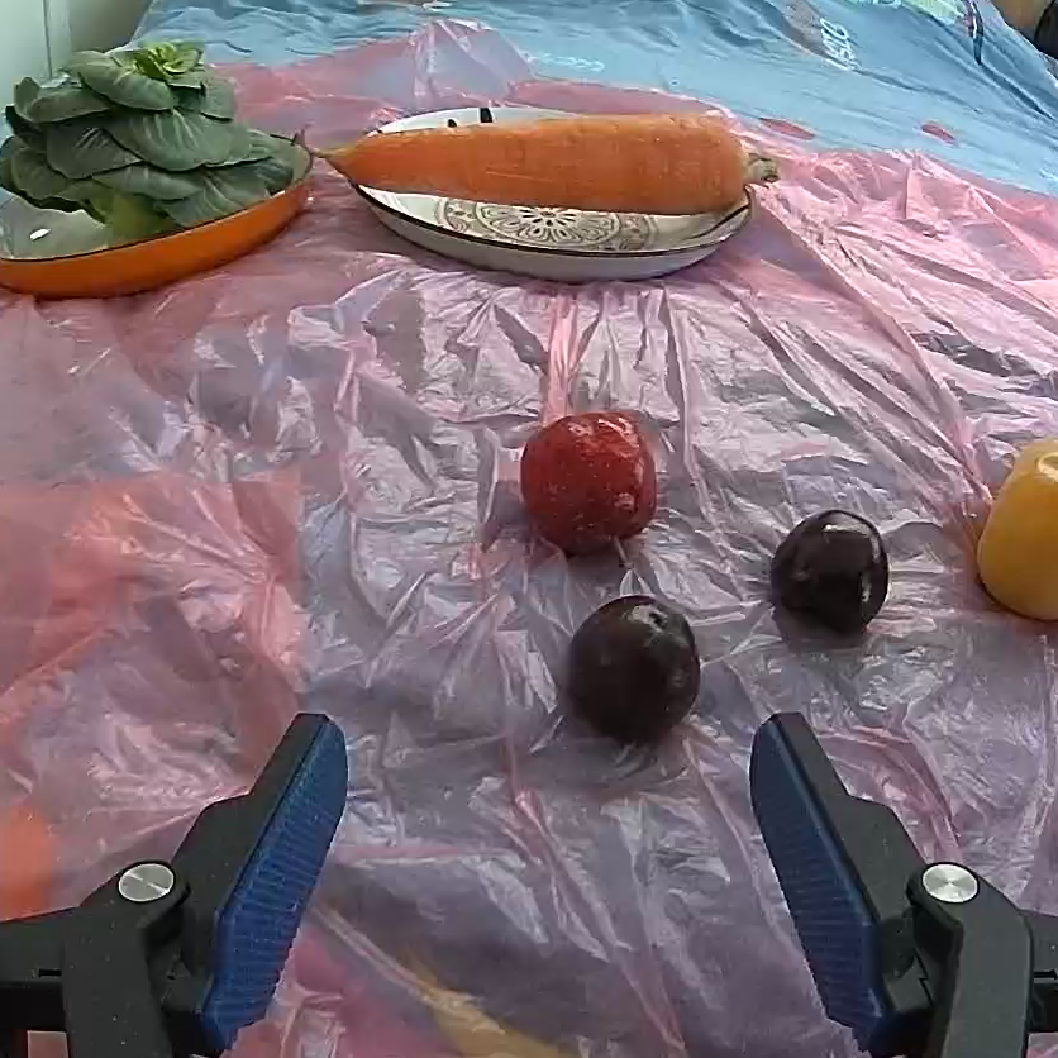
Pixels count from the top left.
In a nearest-first ordering of the carrot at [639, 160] and the red fruit at [590, 475] by distance from the camera, would placing the red fruit at [590, 475] first be correct or wrong?
a: correct
b: wrong

a

If you set aside whichever of the carrot and the red fruit at [590, 475] is farther from the camera, is the red fruit at [590, 475] what remains?
a: yes
b: no

a

